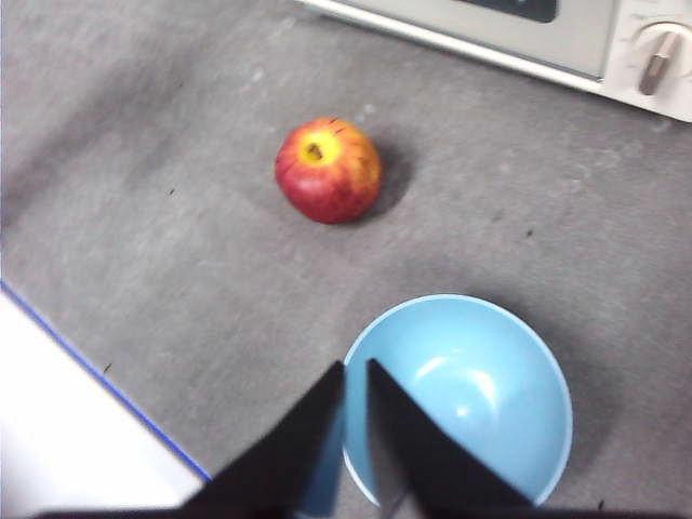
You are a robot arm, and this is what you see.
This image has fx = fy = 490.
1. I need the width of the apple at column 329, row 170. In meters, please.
Roughly 0.08 meters.
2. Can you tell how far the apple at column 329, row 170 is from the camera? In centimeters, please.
Depth: 32 centimeters.
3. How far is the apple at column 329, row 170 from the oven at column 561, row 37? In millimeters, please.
Estimated: 171 millimeters.
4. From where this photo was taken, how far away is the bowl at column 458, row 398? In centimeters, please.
30 centimeters.
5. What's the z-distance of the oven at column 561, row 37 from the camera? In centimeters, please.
The depth is 31 centimeters.
